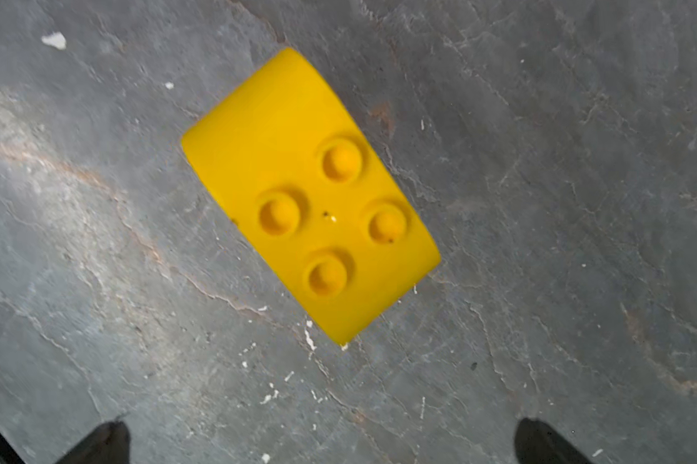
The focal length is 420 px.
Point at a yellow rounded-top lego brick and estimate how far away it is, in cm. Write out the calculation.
Location: (280, 155)
Edge pixels: (231, 93), (399, 297)
Apparent size = √((399 - 231)² + (297 - 93)²) = 264 px
Real size ≈ 5.8 cm
Depth = focal length × real size / apparent size = 420 × 5.8 / 264 = 9.2 cm
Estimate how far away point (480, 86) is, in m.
0.251
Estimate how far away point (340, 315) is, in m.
0.095
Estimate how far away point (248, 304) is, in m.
0.248
